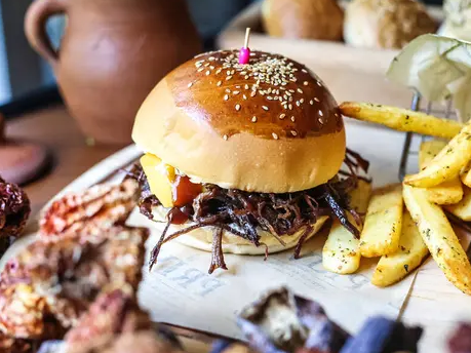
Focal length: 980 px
If I'm looking through this camera, how far away is the shredded beef (centimetres)? Answer in JSON.
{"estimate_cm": 47.3}
Am I right that the hamburger is wider than 6 cm? Answer in JSON.
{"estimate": true}
Do you know how wide the french fry at (401, 119) is (centimetres)? Answer in JSON.
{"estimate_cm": 1.1}
Along whichever side is longest, how long is the shredded beef (centimetres)? Answer in JSON.
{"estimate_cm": 10.8}
Need the bottom bun at (229, 238)'s length. (in centimetres) Answer in JSON.
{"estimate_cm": 8.6}
Find the depth of the bottom bun at (229, 238). (in centimetres) Answer in JSON.
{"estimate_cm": 48.1}
